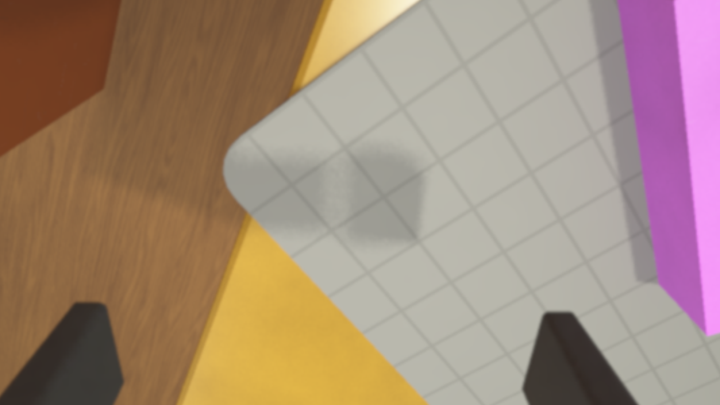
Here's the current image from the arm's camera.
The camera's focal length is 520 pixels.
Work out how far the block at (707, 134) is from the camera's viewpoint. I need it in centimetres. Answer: 12.5 cm
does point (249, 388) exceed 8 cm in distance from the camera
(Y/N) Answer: Y
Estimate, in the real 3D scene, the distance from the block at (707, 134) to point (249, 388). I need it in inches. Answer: 6.5 in
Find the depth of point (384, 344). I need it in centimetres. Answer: 18.3 cm
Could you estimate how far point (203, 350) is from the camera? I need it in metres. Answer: 0.183 m
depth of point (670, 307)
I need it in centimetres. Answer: 18.1 cm
